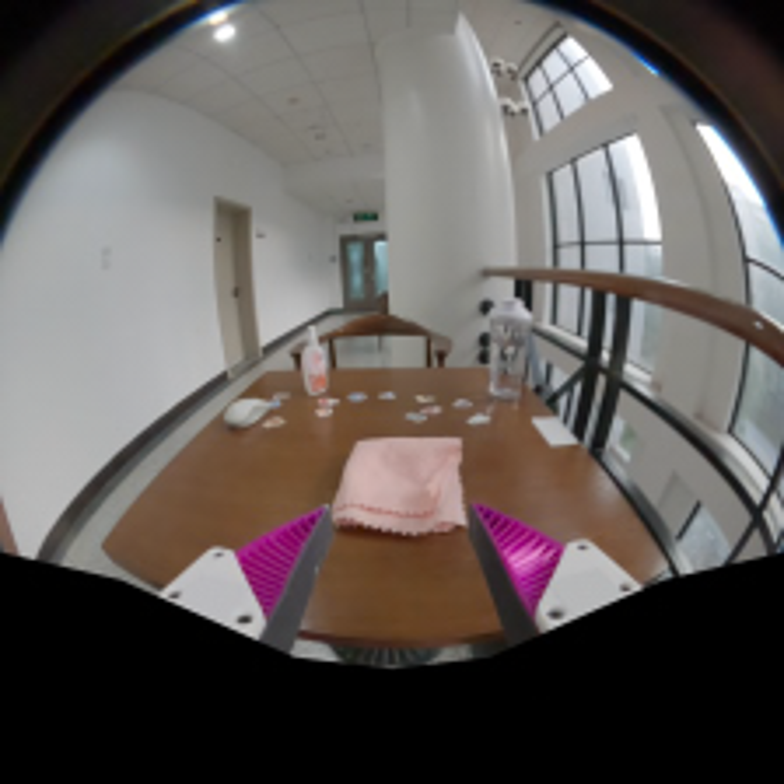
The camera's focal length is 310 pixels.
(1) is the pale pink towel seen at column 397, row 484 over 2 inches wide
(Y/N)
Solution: Y
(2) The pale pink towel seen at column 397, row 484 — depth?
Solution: about 36.7 centimeters
